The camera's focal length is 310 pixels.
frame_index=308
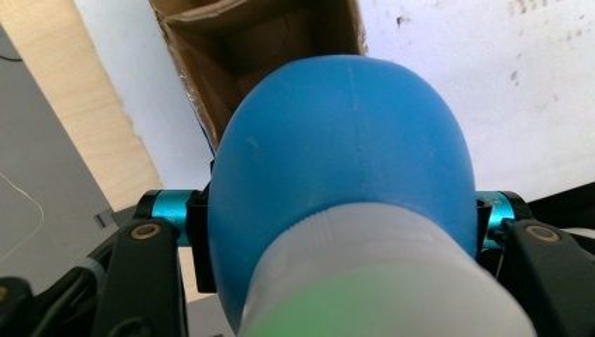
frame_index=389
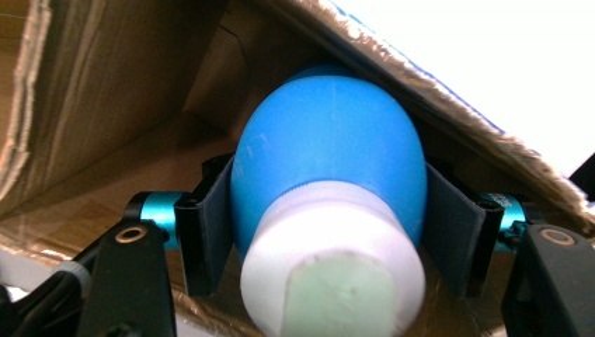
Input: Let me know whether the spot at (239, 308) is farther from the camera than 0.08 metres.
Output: Yes.
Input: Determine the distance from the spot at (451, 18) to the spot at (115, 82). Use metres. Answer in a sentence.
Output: It comes to 0.213 metres.
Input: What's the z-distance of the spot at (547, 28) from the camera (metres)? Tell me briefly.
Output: Looks like 0.211 metres.
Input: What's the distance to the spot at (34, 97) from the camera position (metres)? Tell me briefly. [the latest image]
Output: Somewhere near 0.072 metres.
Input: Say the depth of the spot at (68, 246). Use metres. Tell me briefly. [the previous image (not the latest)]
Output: About 1.130 metres from the camera.
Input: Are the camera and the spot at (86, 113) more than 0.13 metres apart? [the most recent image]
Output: No.
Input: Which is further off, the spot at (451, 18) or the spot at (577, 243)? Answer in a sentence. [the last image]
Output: That's the spot at (451, 18).
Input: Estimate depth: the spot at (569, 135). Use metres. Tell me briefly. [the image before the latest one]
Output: Around 0.357 metres.
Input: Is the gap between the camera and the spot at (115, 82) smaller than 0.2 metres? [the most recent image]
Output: Yes.
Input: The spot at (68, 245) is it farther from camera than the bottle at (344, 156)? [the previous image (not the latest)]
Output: Yes.
